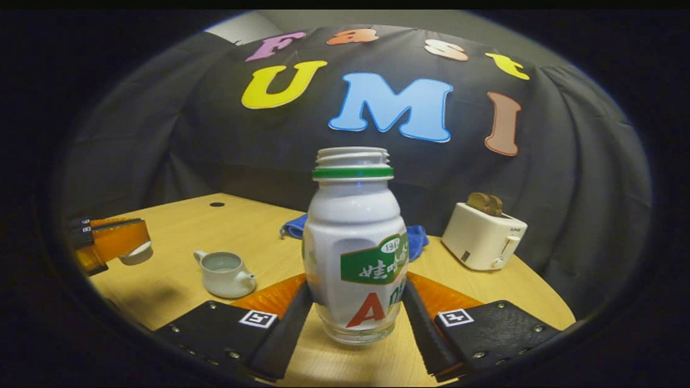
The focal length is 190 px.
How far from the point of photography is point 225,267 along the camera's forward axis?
212mm

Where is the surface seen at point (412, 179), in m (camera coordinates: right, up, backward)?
(0.201, 0.054, -0.531)

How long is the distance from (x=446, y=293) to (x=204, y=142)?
913mm

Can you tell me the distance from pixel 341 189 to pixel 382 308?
0.086 m

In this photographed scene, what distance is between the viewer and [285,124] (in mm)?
580

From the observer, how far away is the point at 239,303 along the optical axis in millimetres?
75

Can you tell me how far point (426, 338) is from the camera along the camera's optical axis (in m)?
0.055

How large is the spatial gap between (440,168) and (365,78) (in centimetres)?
39.5

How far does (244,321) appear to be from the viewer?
5.3cm

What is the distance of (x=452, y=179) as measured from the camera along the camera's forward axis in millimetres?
495

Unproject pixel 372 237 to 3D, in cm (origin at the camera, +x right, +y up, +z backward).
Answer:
(1.3, -2.3, -8.7)

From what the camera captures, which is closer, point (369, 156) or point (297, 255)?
point (369, 156)

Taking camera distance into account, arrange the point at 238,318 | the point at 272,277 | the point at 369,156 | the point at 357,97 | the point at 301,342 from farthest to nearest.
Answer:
the point at 357,97 → the point at 272,277 → the point at 301,342 → the point at 369,156 → the point at 238,318

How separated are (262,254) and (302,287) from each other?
0.261 m

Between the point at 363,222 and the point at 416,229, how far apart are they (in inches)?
18.92

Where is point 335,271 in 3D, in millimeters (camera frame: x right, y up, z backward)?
(-5, -45, -89)

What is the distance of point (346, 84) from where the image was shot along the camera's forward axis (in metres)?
0.490

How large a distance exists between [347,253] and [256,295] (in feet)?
0.224

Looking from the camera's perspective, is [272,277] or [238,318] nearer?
[238,318]

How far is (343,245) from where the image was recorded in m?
0.087

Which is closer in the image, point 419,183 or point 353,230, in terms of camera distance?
point 353,230

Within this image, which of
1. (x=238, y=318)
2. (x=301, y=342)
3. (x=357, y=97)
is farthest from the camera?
(x=357, y=97)

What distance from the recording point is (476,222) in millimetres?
345
